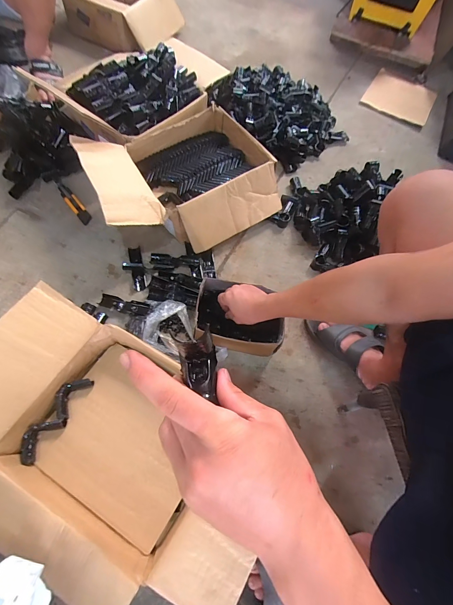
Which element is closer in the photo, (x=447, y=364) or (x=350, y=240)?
(x=447, y=364)

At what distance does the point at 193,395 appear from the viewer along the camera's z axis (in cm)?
19.2

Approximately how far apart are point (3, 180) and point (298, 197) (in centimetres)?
90.0

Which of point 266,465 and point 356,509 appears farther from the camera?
point 356,509

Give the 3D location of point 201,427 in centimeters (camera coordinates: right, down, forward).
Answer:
(-1.6, 7.8, 18.2)

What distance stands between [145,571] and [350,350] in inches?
21.95

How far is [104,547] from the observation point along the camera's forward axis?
1.458ft

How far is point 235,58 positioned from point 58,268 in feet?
3.982

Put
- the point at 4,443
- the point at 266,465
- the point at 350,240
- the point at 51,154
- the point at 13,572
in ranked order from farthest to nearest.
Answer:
the point at 51,154, the point at 350,240, the point at 4,443, the point at 13,572, the point at 266,465

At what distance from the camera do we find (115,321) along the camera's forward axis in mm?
715

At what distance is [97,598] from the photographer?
17.17 inches

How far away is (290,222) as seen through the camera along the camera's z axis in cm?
86.3

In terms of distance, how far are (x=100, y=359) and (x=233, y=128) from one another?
75.7 centimetres

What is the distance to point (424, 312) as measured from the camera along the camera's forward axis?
0.346 meters

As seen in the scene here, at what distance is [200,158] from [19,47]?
1108 millimetres

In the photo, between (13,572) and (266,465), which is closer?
(266,465)

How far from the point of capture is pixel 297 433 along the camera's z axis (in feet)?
2.111

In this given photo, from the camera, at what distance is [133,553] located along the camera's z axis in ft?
1.593

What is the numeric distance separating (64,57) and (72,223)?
3.120 ft

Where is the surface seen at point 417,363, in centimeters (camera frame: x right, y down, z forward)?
(27.8, 8.8, 42.2)

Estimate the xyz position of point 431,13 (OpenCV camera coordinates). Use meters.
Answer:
(0.951, -1.338, 1.346)

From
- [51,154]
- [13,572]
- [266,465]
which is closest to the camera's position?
[266,465]

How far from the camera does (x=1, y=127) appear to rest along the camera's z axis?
0.937 metres
